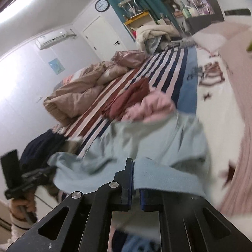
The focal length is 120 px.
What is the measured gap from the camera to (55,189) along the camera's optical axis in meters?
0.35

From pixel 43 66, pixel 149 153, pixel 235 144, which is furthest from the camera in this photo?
pixel 43 66

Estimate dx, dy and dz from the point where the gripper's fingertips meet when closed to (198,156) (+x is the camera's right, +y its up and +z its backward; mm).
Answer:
(113, -8, -45)

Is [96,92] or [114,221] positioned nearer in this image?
[114,221]

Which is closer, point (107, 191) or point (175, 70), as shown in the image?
point (107, 191)

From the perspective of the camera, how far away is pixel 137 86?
0.35 m

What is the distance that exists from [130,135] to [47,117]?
239.0cm

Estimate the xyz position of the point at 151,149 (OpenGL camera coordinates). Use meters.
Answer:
(0.058, -0.054, -0.263)

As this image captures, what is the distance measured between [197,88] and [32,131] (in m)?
2.51

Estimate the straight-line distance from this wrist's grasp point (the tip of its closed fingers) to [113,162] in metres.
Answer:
0.17

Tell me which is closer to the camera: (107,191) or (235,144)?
(107,191)

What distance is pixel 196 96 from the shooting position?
31.7cm

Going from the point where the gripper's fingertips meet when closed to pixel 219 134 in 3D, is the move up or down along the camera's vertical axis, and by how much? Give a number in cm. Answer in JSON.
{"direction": "up", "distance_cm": 2.7}

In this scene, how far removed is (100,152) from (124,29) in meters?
3.19

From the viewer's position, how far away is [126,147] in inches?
11.79

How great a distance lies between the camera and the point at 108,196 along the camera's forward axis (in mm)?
66

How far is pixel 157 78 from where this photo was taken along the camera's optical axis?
1.905 feet

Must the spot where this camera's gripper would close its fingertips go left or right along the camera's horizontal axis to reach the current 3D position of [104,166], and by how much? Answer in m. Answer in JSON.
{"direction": "left", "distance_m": 0.065}

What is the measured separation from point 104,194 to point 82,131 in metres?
0.58

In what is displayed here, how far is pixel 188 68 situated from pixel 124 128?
0.46 meters

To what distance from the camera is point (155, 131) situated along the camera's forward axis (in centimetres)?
28.8

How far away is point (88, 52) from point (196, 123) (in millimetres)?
3705

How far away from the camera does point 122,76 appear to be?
101.8 centimetres

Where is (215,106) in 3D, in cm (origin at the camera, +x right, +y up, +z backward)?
(23.1, 5.5, -24.4)

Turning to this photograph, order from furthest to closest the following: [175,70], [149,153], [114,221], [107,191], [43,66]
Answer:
[43,66], [175,70], [149,153], [114,221], [107,191]

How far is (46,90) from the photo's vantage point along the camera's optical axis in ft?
6.76

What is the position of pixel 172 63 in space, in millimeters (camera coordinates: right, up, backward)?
(284, 401, -647)
